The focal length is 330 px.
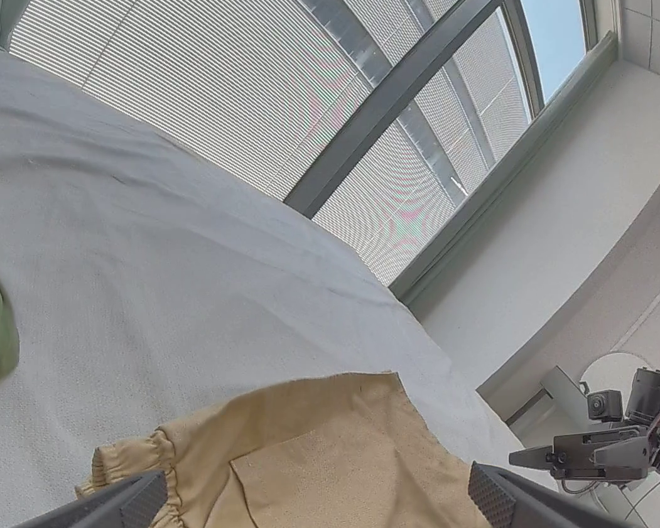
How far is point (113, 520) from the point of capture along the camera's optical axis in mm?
50

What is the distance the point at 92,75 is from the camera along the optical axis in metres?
0.803

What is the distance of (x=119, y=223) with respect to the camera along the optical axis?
0.343 meters

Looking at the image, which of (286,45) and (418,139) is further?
(418,139)

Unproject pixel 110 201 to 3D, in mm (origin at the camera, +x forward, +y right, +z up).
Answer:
(366, -279, 87)

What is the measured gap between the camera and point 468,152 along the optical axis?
6.282 ft

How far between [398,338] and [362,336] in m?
0.251

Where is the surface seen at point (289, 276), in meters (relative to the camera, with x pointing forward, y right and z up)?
(0.628, -0.078, -0.023)

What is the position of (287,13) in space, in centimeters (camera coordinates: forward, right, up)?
(104.9, -14.0, 92.8)

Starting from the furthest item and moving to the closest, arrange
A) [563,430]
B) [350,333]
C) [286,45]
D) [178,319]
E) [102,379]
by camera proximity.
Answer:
1. [563,430]
2. [286,45]
3. [350,333]
4. [178,319]
5. [102,379]

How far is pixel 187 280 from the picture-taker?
357 millimetres

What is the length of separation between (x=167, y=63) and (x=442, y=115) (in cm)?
133.6

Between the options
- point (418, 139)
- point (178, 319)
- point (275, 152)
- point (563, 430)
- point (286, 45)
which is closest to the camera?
point (178, 319)

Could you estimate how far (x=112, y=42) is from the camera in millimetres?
780

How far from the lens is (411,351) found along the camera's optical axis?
0.834 meters

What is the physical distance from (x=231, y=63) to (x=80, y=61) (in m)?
0.505

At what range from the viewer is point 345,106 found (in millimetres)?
1433

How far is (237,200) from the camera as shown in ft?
2.788

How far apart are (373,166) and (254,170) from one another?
58.9 cm

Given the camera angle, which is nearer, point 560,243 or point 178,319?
point 178,319

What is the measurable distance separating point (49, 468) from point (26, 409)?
0.038m

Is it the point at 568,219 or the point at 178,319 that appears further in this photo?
the point at 568,219

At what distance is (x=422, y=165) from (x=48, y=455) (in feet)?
6.249
